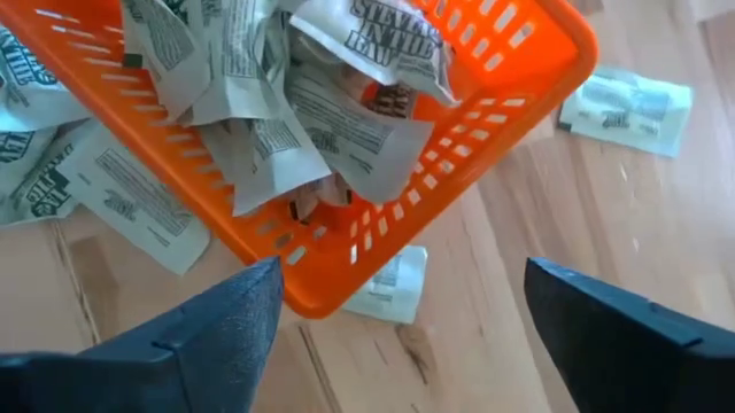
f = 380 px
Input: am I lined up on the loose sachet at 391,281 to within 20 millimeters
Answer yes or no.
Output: no
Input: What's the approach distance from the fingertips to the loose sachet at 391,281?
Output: 1.9 inches
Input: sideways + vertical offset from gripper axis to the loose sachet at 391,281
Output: left 0.1 inches, then down 1.3 inches
